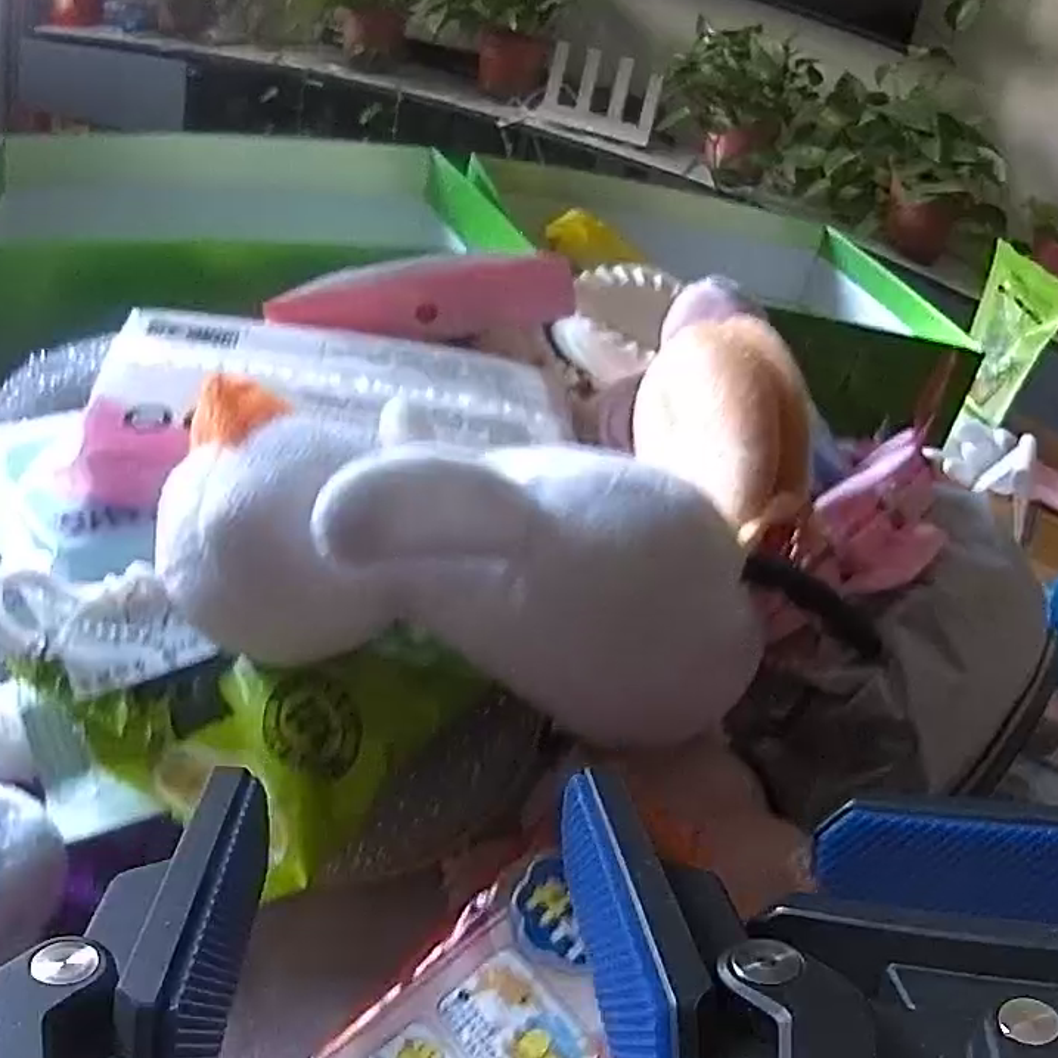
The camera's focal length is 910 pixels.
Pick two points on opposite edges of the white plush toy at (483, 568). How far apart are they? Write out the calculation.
Physical span ~ 11.9 cm
Opposite edges: (166, 491), (762, 637)
Apparent span = sqrt((762 - 166)**2 + (637 - 491)**2) = 614 px
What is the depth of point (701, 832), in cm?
16.7
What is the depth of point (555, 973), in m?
0.147
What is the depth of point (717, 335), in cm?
18.6
